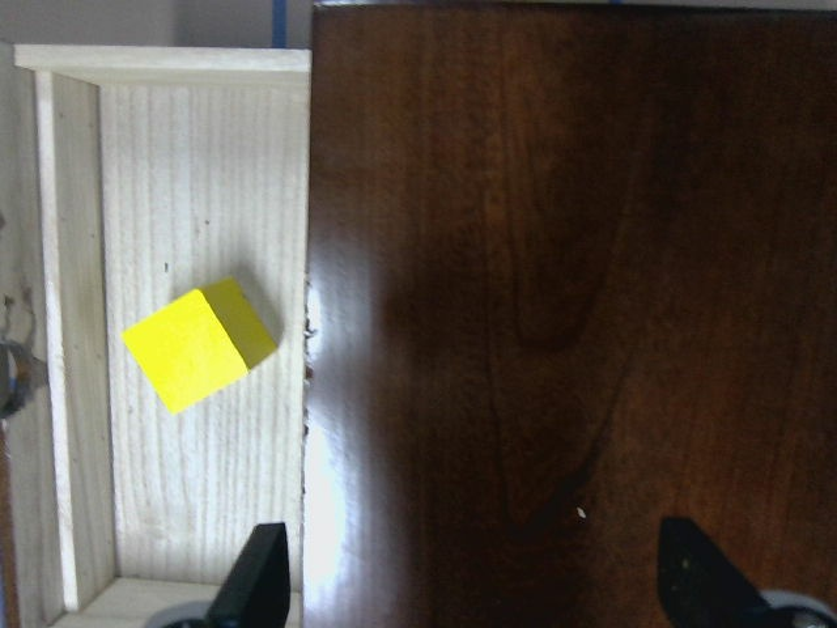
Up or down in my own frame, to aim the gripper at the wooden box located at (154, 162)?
up
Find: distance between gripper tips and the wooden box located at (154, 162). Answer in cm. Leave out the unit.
27.9
